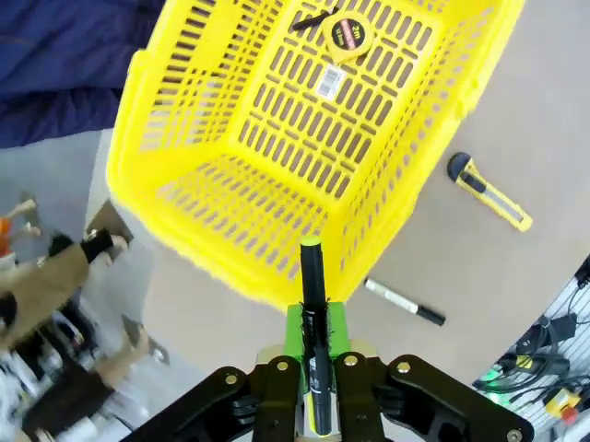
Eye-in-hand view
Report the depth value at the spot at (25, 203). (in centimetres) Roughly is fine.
about 200 centimetres
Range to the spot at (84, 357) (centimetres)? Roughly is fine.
about 217 centimetres
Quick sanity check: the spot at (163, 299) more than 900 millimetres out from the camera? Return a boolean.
false
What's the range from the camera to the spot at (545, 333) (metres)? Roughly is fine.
about 0.52 metres
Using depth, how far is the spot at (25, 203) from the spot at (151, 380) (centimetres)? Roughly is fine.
about 171 centimetres
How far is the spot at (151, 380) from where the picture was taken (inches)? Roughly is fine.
about 87 inches
